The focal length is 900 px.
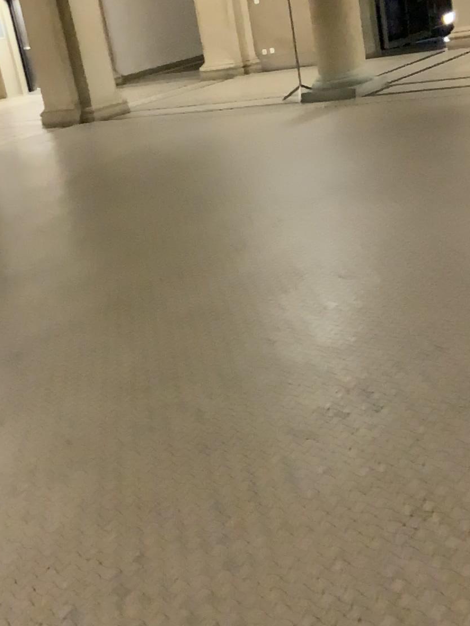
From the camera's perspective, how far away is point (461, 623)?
1948mm

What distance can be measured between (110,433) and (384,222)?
7.84ft

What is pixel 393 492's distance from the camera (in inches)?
96.6

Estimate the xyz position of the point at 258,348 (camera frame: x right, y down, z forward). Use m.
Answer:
(0.09, 0.14, 3.55)

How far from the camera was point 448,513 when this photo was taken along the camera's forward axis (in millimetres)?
2319

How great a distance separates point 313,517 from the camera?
2.40m

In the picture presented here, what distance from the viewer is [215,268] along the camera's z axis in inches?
182

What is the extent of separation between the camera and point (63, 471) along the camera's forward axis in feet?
9.41

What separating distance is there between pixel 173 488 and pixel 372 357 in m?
1.00

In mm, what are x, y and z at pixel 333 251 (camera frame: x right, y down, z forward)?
(499, -309, 4568)

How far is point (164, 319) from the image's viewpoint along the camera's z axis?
4.05 meters

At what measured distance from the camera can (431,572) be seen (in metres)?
2.12

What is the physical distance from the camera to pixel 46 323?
168 inches

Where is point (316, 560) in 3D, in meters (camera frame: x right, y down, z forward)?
(0.20, 0.60, 2.23)
